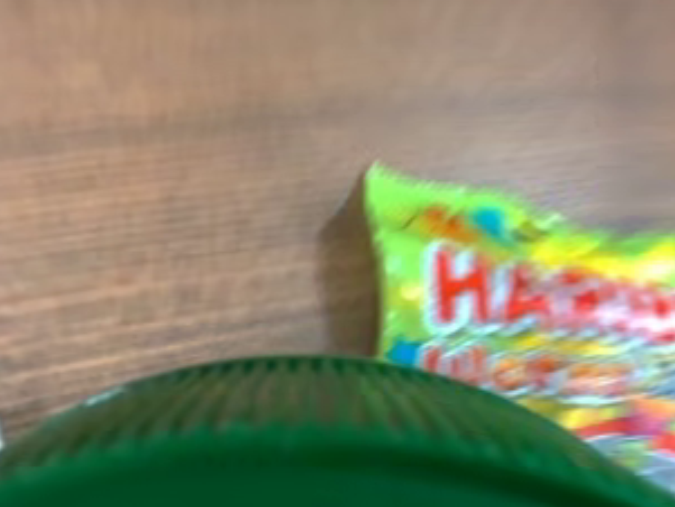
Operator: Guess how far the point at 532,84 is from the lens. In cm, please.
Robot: 26.1
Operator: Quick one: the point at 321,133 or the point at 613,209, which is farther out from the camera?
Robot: point at 613,209
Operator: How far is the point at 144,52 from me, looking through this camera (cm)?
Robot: 20.8
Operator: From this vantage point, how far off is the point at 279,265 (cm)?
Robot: 21.8
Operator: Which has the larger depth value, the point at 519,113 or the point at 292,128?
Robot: point at 519,113
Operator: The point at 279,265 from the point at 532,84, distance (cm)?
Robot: 11.4
